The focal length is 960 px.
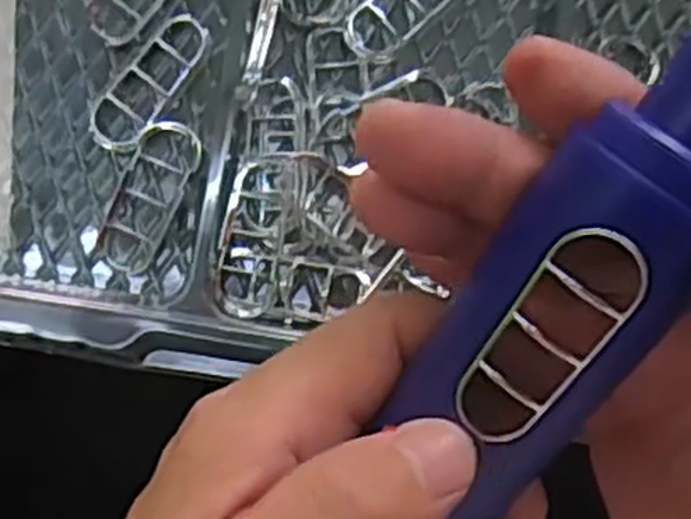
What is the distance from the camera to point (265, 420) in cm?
20.6

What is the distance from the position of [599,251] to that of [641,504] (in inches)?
3.41

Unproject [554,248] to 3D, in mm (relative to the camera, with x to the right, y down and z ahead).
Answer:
(40, -2, 191)

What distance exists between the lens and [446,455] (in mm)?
194

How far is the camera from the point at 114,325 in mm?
295

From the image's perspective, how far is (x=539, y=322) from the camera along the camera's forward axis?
19.4 cm

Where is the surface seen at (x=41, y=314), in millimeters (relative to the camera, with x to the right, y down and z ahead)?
(-94, 17, 293)

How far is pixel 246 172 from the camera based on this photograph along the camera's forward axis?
1.052ft

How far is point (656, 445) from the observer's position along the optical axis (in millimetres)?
238

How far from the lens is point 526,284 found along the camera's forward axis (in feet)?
0.635

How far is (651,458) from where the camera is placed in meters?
0.240

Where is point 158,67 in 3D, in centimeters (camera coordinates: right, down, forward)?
(-6.5, -6.7, 32.7)

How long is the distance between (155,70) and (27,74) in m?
0.045

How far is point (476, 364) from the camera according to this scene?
0.200 metres
